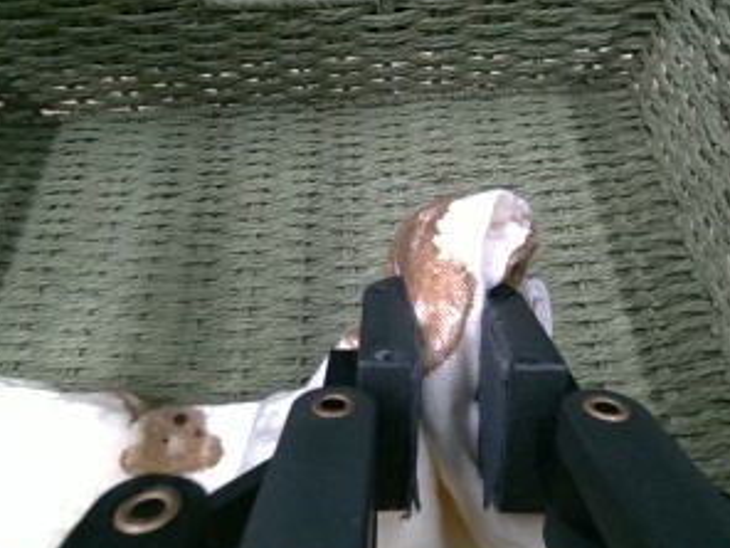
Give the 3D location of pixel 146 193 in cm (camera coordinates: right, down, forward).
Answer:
(-11.6, -4.3, 29.0)

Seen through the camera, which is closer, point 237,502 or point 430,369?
point 237,502

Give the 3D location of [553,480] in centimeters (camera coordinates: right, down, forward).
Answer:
(2.4, 2.7, 6.8)

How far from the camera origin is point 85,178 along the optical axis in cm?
29.7

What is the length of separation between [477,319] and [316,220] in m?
0.202

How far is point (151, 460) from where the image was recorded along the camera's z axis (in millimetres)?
201

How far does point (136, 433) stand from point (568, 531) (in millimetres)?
183

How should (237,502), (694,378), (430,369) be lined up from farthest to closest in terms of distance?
(694,378) → (430,369) → (237,502)

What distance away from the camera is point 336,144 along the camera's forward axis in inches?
11.92

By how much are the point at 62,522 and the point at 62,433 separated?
32 millimetres

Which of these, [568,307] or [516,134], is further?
[516,134]

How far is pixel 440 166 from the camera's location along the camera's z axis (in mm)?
291

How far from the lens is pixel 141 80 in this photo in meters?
0.297

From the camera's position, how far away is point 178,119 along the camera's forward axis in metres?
0.316

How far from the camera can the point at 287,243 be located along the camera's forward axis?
0.272 m

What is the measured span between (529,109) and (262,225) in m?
0.167

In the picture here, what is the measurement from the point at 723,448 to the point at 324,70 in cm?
26.2

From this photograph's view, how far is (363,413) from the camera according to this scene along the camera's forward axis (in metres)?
0.066

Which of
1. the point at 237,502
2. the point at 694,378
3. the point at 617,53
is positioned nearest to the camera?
the point at 237,502

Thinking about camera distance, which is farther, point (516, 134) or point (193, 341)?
point (516, 134)

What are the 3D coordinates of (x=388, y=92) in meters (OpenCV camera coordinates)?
(0.014, -0.106, 0.314)

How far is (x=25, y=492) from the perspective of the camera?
194 mm

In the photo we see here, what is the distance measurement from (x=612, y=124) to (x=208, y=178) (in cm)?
22.8
